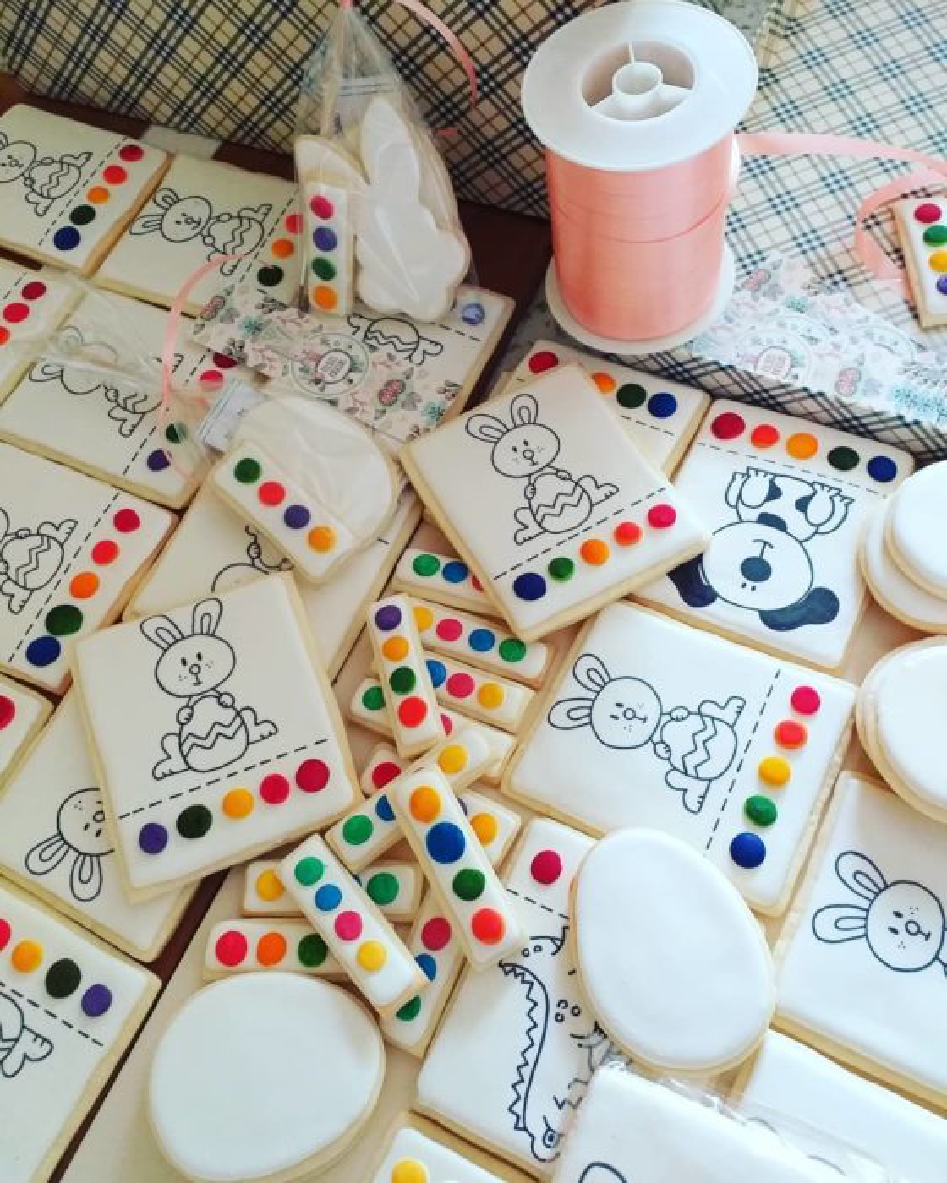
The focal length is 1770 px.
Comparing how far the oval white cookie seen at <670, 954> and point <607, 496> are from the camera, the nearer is the oval white cookie seen at <670, 954>.
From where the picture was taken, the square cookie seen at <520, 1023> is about 52.7 cm away.
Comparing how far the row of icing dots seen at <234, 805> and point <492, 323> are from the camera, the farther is point <492, 323>.
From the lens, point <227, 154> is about 72.3 cm away.
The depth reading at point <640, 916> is 52.6 cm.
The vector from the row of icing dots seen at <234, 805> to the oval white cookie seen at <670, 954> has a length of 14.4 cm.
